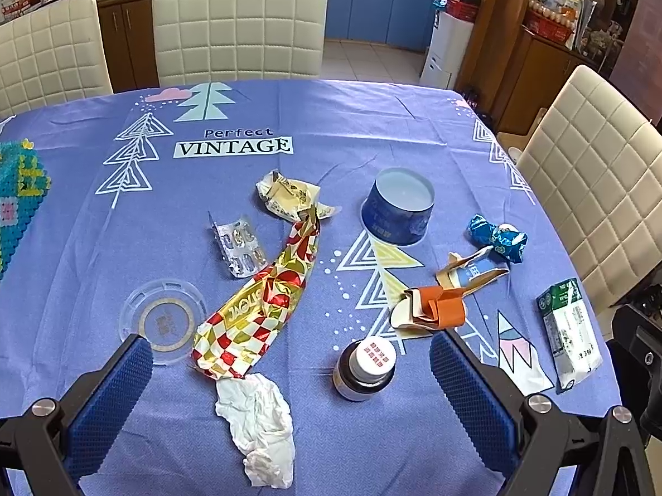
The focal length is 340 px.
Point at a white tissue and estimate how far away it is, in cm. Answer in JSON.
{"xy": [255, 409], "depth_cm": 25.0}
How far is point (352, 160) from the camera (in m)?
0.463
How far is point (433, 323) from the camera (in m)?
0.296
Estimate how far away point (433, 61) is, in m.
1.945
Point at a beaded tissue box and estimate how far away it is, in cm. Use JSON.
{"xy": [10, 185], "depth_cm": 32.7}
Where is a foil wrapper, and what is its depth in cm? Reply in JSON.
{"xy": [236, 336], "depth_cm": 28.9}
